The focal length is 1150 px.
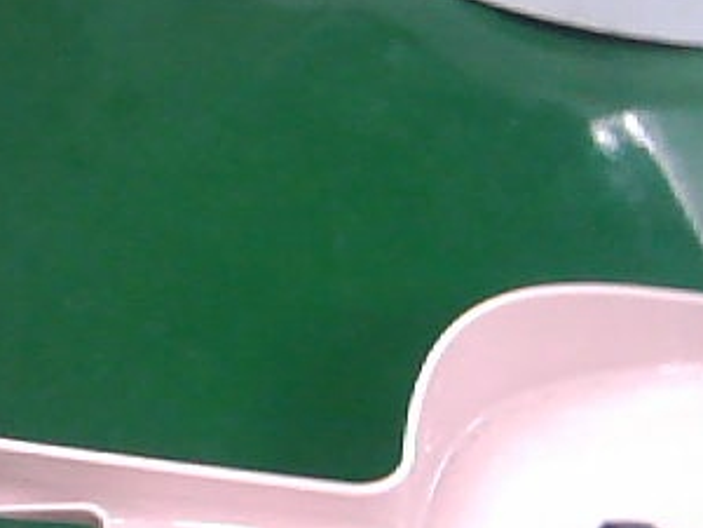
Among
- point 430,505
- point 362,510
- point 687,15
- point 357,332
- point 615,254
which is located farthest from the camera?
point 687,15

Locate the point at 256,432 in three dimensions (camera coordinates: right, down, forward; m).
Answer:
(-0.032, 0.057, 0.389)

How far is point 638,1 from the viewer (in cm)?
56.6

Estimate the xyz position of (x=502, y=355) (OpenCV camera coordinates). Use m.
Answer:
(0.049, 0.030, 0.385)

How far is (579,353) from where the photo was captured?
1.348 ft

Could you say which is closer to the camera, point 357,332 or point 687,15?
point 357,332

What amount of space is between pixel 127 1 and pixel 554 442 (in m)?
0.299

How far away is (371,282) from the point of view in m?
0.447

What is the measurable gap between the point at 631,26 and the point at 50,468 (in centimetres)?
40.8

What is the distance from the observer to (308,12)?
0.566 meters

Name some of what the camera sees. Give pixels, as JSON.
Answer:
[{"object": "dustpan", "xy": [596, 505]}]

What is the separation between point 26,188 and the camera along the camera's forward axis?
1.496 feet

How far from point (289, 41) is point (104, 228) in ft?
0.499

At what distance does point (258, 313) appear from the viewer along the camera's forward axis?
428mm

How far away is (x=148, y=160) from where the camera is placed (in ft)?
1.567

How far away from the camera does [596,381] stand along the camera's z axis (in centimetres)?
42.1

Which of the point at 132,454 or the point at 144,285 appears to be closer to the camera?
the point at 132,454

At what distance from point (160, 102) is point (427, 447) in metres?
0.227
